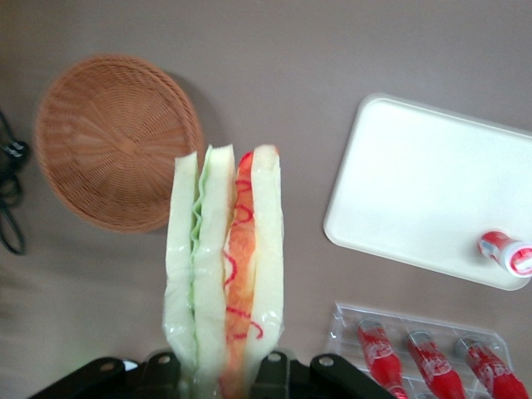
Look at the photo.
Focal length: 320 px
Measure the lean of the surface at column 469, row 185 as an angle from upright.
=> About 90 degrees.
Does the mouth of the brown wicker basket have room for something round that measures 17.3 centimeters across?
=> Yes.
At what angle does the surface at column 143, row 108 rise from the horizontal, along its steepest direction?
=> About 1 degree.
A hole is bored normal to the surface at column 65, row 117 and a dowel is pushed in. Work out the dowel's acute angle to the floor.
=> About 39 degrees.
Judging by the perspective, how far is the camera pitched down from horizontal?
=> About 78 degrees.
